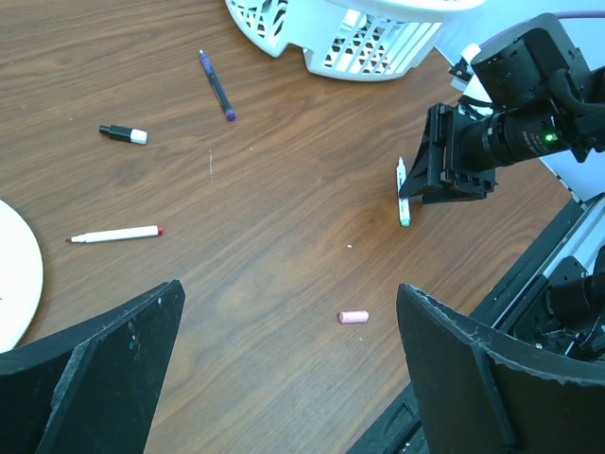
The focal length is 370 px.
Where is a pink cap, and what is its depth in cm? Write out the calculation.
Pixel: (354, 317)
Edge pixels: (337, 317), (368, 317)
Span in pixels = 368 − 337 = 31 px
Real span ≈ 3.5 cm
Depth = focal length × real span ÷ span in pixels = 370 × 3.5 ÷ 31 = 41.8 cm
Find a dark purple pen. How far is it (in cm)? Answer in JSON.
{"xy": [216, 85], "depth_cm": 48.5}
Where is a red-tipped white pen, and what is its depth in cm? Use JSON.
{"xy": [119, 234], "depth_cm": 36.7}
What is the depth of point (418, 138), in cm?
57.6
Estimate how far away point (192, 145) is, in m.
0.443
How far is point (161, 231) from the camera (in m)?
0.383
